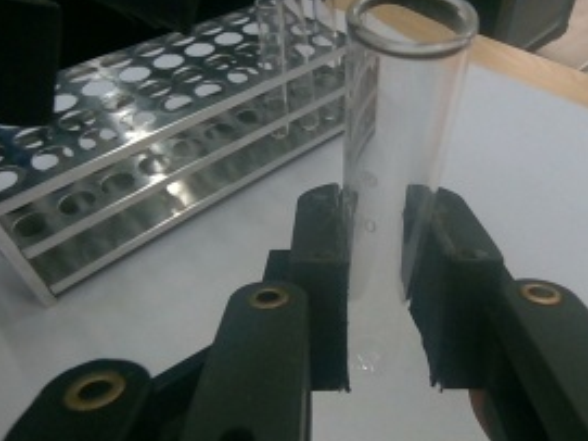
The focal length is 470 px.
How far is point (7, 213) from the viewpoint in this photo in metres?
0.249

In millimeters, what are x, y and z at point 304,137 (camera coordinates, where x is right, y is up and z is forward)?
(9, 59, 343)

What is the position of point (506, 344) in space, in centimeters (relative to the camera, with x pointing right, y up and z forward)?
(3.2, -1.8, 6.7)

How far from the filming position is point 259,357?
0.199ft

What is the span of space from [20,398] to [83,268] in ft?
0.234

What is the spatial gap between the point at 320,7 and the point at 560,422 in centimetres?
30.6

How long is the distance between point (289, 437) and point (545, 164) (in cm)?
34.0

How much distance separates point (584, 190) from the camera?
305 mm

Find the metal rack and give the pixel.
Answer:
(144, 155)

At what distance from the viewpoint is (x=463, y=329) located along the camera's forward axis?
0.076 meters

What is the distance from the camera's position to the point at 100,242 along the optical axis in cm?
28.1

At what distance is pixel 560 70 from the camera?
0.458m

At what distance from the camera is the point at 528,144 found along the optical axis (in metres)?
0.344

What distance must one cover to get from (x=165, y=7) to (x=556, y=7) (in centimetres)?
195.0

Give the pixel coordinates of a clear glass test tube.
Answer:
(406,109)

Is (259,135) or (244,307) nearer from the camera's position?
(244,307)

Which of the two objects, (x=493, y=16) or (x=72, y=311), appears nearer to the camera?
(x=72, y=311)

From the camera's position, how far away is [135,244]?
289 mm

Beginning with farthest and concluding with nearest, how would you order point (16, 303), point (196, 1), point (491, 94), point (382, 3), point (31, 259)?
point (491, 94) > point (16, 303) > point (31, 259) > point (196, 1) > point (382, 3)
